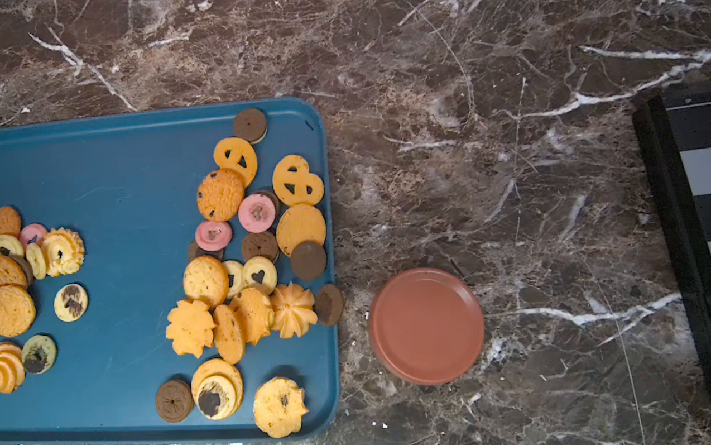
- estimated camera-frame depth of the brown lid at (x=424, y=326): 288 mm
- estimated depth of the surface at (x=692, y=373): 312 mm
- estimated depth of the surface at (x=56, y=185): 316 mm
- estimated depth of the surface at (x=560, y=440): 291 mm
